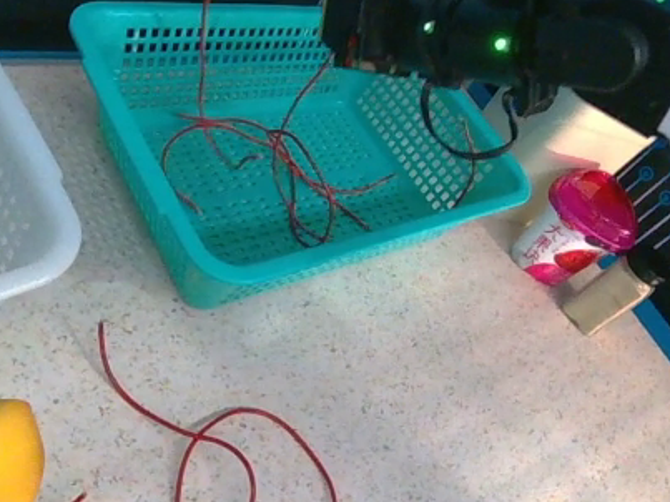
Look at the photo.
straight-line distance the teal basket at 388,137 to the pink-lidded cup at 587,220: 22.0 centimetres
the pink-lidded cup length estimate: 12.7 centimetres
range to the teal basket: 69.4 centimetres
